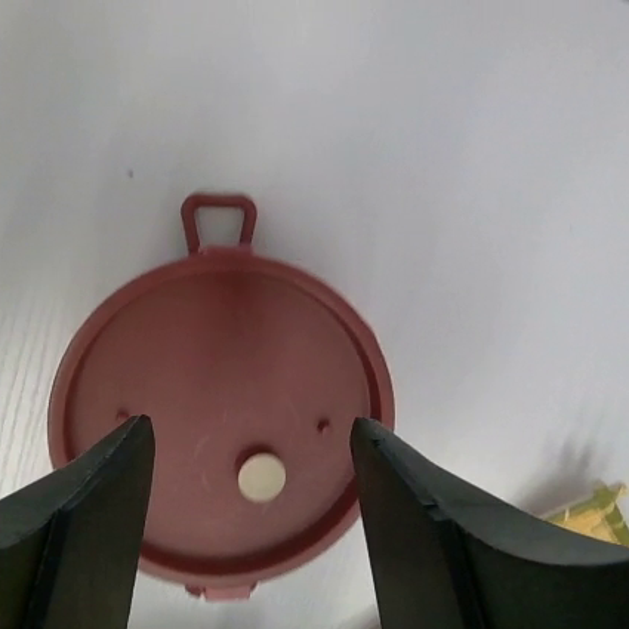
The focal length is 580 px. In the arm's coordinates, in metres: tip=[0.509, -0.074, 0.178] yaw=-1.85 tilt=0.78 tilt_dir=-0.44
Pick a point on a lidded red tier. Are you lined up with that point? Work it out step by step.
Lidded red tier: pixel (216, 348)
Going straight down, the gripper lands at: (220, 380)
Gap right in the picture ≈ -0.001 m
Gap up in the picture ≈ 0.013 m
Picture right, in the arm's axes = (cos(yaw), sin(yaw)) = (cos(-1.85), sin(-1.85)) = (-0.276, -0.961)
Picture up, in the arm's axes = (-sin(yaw), cos(yaw)) = (0.961, -0.276)
Move = gap right × picture right + gap up × picture up = -0.001 × (-0.276, -0.961) + 0.013 × (0.961, -0.276) = (0.013, -0.003) m
Target = tip + move = (0.509, -0.074) + (0.013, -0.003) = (0.522, -0.077) m
Length of the move = √(0.013² + (-0.003)²) = 0.013 m
Lined up (within 0.02 m)? 0.013 < 0.02, so yes
